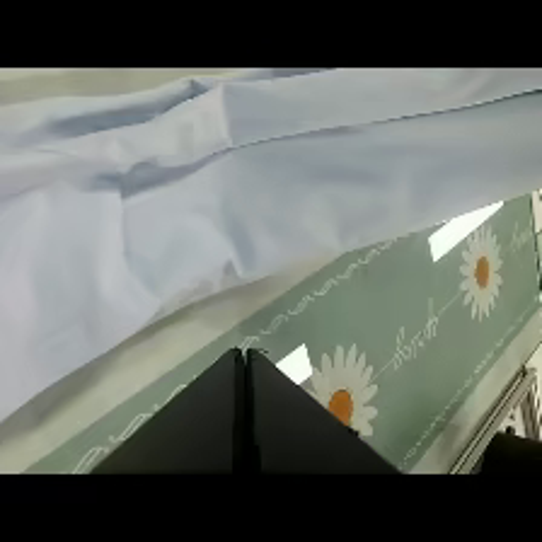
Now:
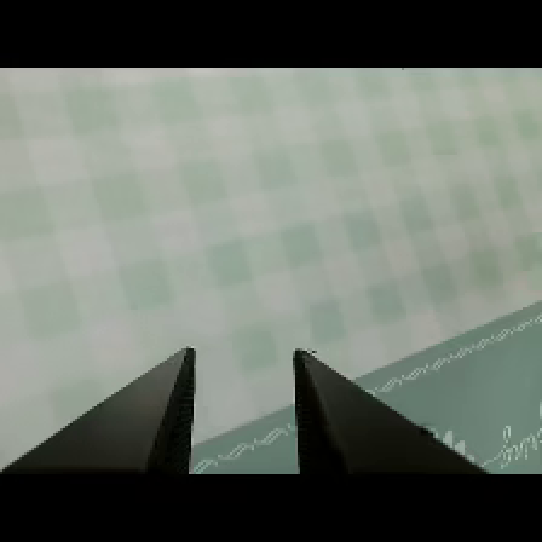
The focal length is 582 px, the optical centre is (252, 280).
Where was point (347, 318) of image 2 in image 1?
[259, 228]
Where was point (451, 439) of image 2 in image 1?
[354, 353]
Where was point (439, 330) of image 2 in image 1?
[350, 231]
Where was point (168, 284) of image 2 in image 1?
[25, 204]
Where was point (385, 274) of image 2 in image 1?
[300, 168]
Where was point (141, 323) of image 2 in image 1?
out of view
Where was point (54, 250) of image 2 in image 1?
out of view
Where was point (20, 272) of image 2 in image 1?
out of view
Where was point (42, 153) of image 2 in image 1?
out of view
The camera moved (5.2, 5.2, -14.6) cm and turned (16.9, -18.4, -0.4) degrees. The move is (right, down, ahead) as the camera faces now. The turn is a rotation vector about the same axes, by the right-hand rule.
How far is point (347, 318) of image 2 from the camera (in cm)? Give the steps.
In image 1: (259, 228)
Lens distortion: small
With the camera's turn undone = (259, 228) rotated by (-16.9, 18.4, 0.4) degrees = (457, 406)
Disparity in x = 457 - 347 = 110 px
Pixels from centre = 457 - 252 = 205 px
Depth = (focal length * move right - pixels from centre * move ahead) / disparity = (582 * 5.2 - 205 * (-14.6)) / 110 = (3026.4 - (-2993)) / 110 = 6019.4 / 110 = 54.7 cm
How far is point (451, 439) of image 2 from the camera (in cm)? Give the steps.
In image 1: (354, 353)
Lens distortion: small
With the camera's turn undone = (354, 353) rotated by (-16.9, 18.4, 0.4) degrees = (587, 565)
Disparity in x = 587 - 451 = 136 px
Pixels from centre = 587 - 252 = 335 px
Depth = (focal length * move right - pixels from centre * move ahead) / disparity = (582 * 5.2 - 335 * (-14.6)) / 136 = (3026.4 - (-4891)) / 136 = 7917.4 / 136 = 58.2 cm
